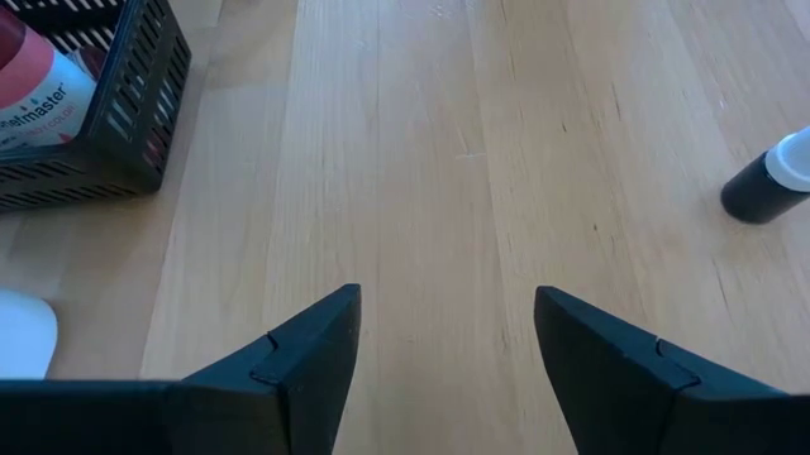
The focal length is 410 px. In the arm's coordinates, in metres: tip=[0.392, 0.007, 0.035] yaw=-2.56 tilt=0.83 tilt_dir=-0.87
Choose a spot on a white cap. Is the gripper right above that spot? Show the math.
White cap: at (789, 156)
Going straight down, the gripper lands at: (452, 336)
Gap right in the image ≈ 0.107 m
Gap up in the image ≈ 0.044 m
Image right, in the arm's axes = (cos(yaw), sin(yaw)) = (cos(-2.56), sin(-2.56)) = (-0.836, -0.549)
Image up, in the arm's axes = (-sin(yaw), cos(yaw)) = (0.549, -0.836)
Move = gap right * image right + gap up * image up = 0.107 * (-0.836, -0.549) + 0.044 * (0.549, -0.836) = (-0.065, -0.096) m
New position = tip + move = (0.392, 0.007) + (-0.065, -0.096) = (0.327, -0.089) m
Distance to move = sqrt((-0.065)^2 + (-0.096)^2) = 0.116 m
Lined up (within 0.02 m)? 0.116 >= 0.02, so no
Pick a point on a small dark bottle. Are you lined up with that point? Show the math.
Small dark bottle: at (768, 187)
Going straight down, the gripper lands at: (452, 336)
Gap right in the image ≈ 0.107 m
Gap up in the image ≈ 0.040 m
Image right, in the arm's axes = (cos(yaw), sin(yaw)) = (cos(-2.56), sin(-2.56)) = (-0.836, -0.549)
Image up, in the arm's axes = (-sin(yaw), cos(yaw)) = (0.549, -0.836)
Move = gap right * image right + gap up * image up = 0.107 * (-0.836, -0.549) + 0.040 * (0.549, -0.836) = (-0.067, -0.092) m
New position = tip + move = (0.392, 0.007) + (-0.067, -0.092) = (0.325, -0.085) m
Distance to move = sqrt((-0.067)^2 + (-0.092)^2) = 0.114 m
Lined up (within 0.02 m)? 0.114 >= 0.02, so no
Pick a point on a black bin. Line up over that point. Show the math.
Black bin: at (108, 164)
Going straight down, the gripper lands at: (452, 336)
Gap right in the image ≈ -0.130 m
Gap up in the image ≈ 0.061 m
Image right, in the arm's axes = (cos(yaw), sin(yaw)) = (cos(-2.56), sin(-2.56)) = (-0.836, -0.549)
Image up, in the arm's axes = (-sin(yaw), cos(yaw)) = (0.549, -0.836)
Move = gap right * image right + gap up * image up = -0.130 * (-0.836, -0.549) + 0.061 * (0.549, -0.836) = (0.142, 0.020) m
New position = tip + move = (0.392, 0.007) + (0.142, 0.020) = (0.534, 0.027) m
Distance to move = sqrt(0.142^2 + 0.020^2) = 0.143 m
Lined up before moving (within 0.02 m)? 0.143 >= 0.02, so no
